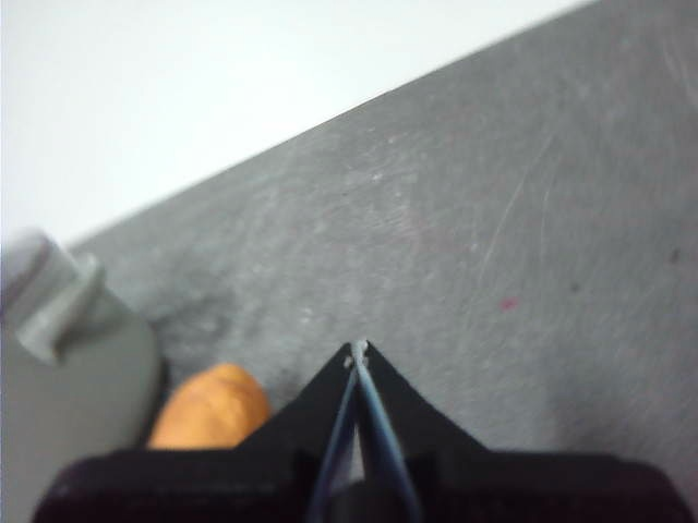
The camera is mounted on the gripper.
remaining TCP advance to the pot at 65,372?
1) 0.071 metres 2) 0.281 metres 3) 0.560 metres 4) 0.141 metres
4)
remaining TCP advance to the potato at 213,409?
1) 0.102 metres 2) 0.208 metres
1)
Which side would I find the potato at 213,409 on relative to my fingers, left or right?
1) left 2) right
1)
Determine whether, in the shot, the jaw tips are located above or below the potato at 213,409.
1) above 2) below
1)
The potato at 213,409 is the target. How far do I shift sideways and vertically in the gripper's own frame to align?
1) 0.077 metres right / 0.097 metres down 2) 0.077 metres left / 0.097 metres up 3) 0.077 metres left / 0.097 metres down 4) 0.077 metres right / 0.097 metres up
3)
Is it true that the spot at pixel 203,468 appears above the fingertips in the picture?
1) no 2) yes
1)
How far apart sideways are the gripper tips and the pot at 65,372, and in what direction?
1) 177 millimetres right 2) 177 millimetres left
2)
